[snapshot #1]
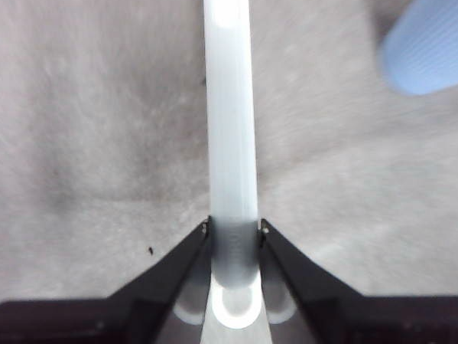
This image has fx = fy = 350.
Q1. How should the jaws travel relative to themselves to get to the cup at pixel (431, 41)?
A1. Right: 119 millimeters, up: 65 millimeters and forward: 108 millimeters

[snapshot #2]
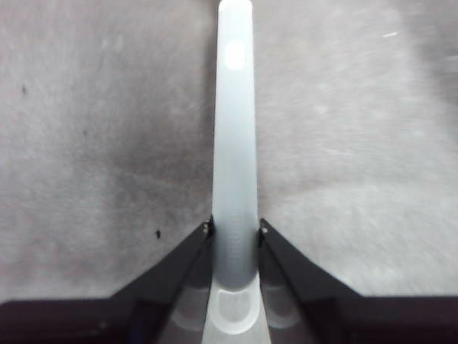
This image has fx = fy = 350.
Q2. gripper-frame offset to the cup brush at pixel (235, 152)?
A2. Right: 0 millimeters, up: 31 millimeters and forward: 2 millimeters

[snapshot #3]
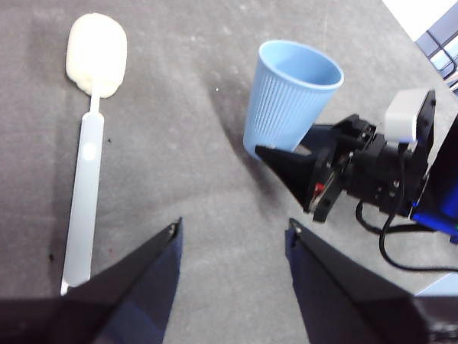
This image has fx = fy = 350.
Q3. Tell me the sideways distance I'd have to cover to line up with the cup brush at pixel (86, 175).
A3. Left: 124 millimeters

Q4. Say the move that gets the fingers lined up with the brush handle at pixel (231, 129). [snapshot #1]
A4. Left: 1 millimeter and up: 39 millimeters

